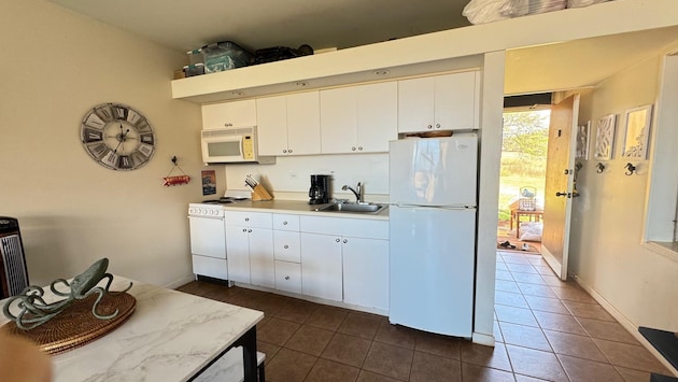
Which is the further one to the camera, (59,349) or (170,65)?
(170,65)

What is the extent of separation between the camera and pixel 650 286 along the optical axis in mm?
1949

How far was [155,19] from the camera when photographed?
7.51 feet

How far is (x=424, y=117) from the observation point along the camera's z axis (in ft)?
7.50

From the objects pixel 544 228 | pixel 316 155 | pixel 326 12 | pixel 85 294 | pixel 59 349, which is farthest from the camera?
pixel 544 228

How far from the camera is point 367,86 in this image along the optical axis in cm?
246

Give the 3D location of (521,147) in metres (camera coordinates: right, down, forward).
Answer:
(3.29, -0.78, 4.95)

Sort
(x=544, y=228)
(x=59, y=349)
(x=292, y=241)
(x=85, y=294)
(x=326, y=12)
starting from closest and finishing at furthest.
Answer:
(x=59, y=349) → (x=85, y=294) → (x=326, y=12) → (x=292, y=241) → (x=544, y=228)

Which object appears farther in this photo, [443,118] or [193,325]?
[443,118]

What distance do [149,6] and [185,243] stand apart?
7.40 ft

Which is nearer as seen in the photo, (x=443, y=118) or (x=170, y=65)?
(x=443, y=118)

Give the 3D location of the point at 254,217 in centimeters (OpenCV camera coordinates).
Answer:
(-84, 27, 273)

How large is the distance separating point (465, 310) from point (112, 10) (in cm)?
354

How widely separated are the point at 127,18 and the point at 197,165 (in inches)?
57.3

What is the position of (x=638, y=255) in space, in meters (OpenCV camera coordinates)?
(2.26, 0.49, 2.07)

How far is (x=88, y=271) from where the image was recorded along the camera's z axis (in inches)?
40.0

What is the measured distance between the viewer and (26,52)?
1906 millimetres

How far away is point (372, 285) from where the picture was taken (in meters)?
2.35

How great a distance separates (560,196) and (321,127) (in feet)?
9.10

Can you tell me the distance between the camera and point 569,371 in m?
1.74

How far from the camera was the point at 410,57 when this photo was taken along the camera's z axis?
79.7 inches

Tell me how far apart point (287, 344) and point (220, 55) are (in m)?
2.68

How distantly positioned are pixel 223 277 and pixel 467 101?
2890 millimetres
